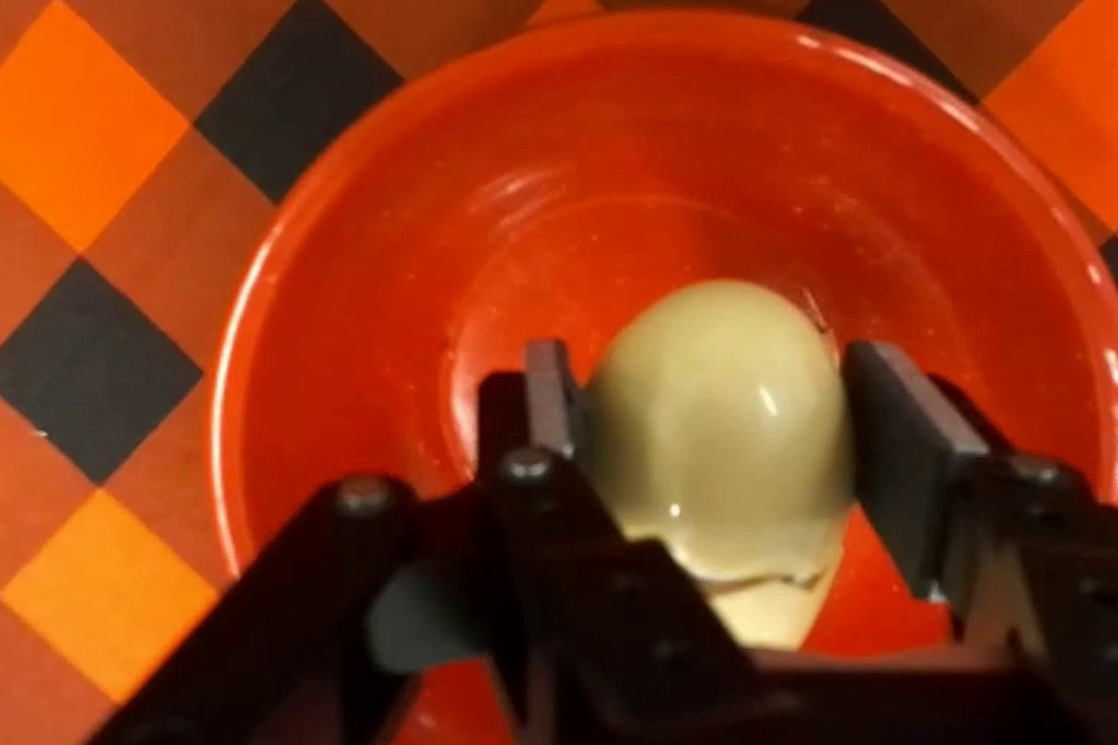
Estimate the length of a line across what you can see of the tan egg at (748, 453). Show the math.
Physical size ≈ 4.5 cm
Opposite edges: (619, 333), (843, 541)
Size in pixels = √((843 - 619)² + (541 - 333)²) = 306 px
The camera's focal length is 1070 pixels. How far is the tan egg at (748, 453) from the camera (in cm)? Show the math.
Depth = focal length · physical size / size in pixels = 1070 · 4.5 / 306 = 15.7 cm
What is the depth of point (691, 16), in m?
0.177
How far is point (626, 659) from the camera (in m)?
0.090
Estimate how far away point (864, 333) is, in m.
0.228
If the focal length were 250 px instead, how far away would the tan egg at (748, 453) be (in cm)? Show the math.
Depth = focal length · physical size / size in pixels = 250 · 4.5 / 306 = 3.7 cm
